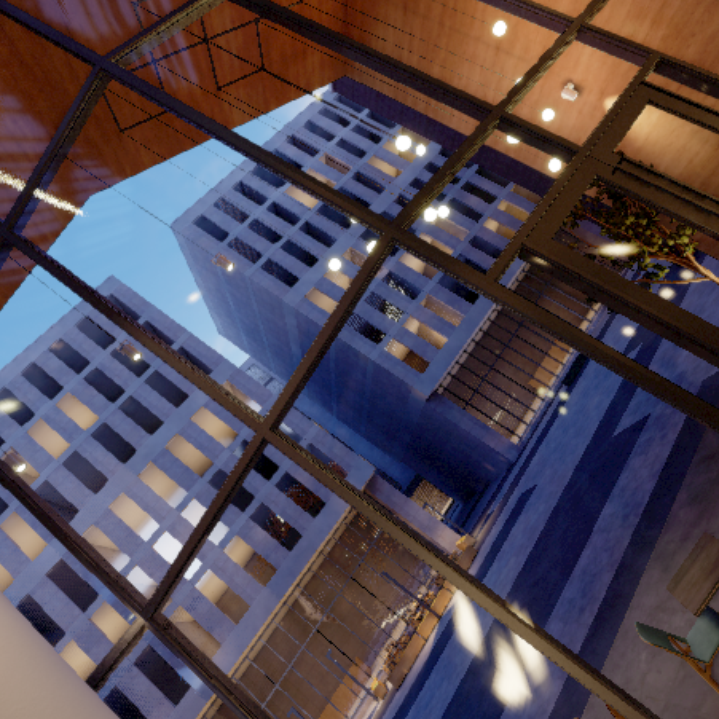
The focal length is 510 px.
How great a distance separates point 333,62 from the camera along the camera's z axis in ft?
36.4

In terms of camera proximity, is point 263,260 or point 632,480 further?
point 263,260

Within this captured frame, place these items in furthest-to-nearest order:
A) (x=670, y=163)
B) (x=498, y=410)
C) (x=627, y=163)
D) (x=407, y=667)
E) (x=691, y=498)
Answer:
(x=498, y=410)
(x=407, y=667)
(x=670, y=163)
(x=691, y=498)
(x=627, y=163)

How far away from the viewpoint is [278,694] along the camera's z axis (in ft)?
98.9

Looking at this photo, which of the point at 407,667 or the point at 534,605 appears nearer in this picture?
the point at 534,605

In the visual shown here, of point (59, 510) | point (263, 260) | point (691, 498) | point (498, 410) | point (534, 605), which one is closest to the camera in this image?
point (691, 498)

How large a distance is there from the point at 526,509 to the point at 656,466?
912cm

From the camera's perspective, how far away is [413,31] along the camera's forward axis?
32.0 ft

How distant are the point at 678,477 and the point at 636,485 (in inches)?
63.0

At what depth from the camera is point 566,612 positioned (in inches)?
394

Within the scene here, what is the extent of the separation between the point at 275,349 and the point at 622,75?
3543 cm

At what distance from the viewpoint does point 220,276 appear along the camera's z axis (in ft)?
119

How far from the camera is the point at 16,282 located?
884cm

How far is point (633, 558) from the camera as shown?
8.82 metres

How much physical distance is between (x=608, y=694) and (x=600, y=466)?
419 inches

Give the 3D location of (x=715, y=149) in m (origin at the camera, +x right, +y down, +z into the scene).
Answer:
(5.70, -3.40, 8.22)

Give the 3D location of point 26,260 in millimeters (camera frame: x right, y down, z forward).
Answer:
(-5940, -1772, 8873)

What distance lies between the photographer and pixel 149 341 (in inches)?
206

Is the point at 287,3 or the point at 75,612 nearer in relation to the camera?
the point at 287,3

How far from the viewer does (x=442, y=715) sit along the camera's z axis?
13.3m

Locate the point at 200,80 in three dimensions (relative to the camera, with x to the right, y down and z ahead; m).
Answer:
(-3.05, -5.32, 9.44)

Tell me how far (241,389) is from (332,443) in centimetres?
621

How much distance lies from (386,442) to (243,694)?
1463 inches
